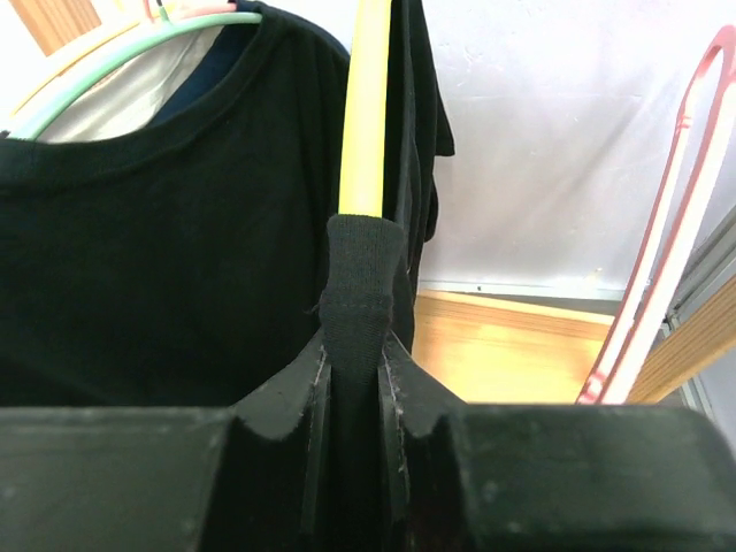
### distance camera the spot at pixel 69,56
Approximately 24.8 cm.

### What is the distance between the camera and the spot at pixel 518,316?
Approximately 66.5 cm.

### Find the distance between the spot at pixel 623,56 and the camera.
Approximately 45.1 cm.

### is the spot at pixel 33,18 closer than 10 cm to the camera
No.

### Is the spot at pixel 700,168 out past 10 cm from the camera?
Yes.

